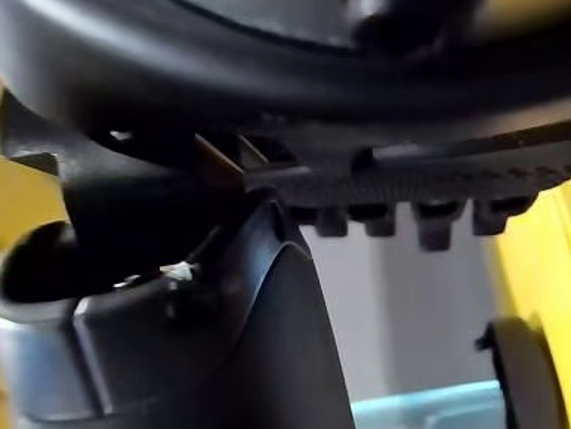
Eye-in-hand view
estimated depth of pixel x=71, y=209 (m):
0.075
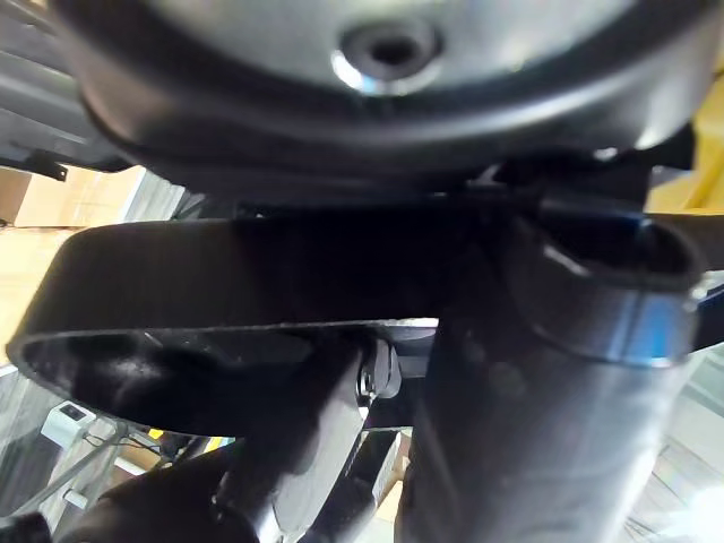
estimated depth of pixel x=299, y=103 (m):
0.048
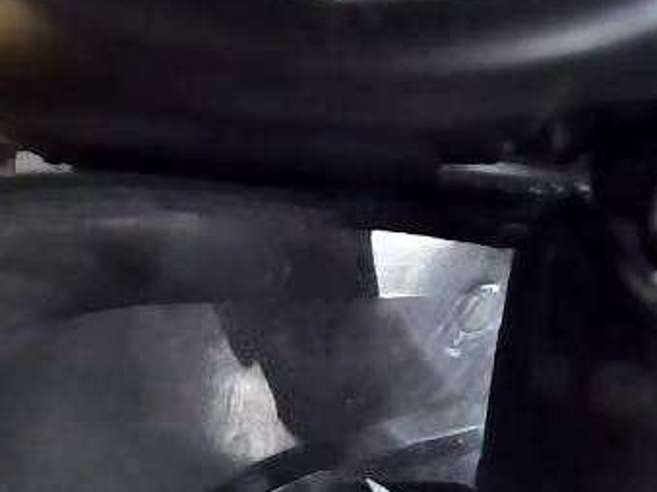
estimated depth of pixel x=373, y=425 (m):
0.096
